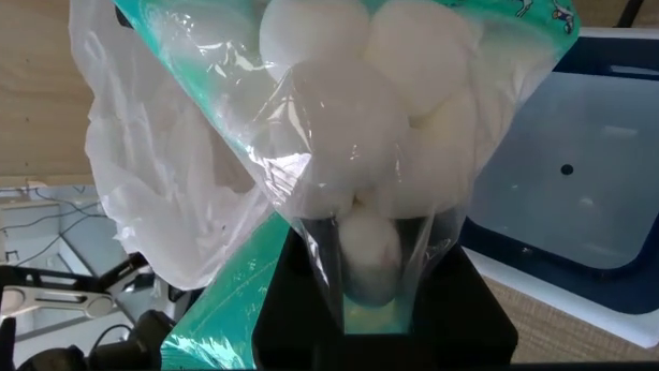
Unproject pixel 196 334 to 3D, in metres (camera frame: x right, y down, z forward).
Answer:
(-0.043, 0.048, 0.112)

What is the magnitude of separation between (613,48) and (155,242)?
0.291m

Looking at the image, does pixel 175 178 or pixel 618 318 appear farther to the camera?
pixel 175 178

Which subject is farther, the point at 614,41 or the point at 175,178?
the point at 175,178

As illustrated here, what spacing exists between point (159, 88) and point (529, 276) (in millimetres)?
325

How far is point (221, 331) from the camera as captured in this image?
0.108m

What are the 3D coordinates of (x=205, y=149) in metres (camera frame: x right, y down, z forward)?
(-0.118, -0.034, 0.330)

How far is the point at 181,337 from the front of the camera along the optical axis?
0.380 ft

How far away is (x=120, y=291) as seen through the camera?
1.737 m

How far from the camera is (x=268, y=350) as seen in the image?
68 millimetres

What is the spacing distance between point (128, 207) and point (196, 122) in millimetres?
106

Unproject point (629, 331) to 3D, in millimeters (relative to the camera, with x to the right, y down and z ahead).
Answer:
(111, 55, 129)

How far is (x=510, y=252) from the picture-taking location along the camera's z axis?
159 mm

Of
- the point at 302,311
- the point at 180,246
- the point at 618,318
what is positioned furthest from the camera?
the point at 180,246

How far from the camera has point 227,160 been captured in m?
0.332

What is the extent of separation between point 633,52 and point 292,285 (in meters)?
0.153

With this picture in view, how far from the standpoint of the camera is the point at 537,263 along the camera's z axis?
0.153m

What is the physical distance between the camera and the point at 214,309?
11.3 cm

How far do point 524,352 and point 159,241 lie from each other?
0.255 metres

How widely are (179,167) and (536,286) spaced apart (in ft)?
0.930

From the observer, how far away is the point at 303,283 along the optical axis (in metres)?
0.081

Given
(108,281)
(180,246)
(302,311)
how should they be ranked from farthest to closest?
(108,281)
(180,246)
(302,311)
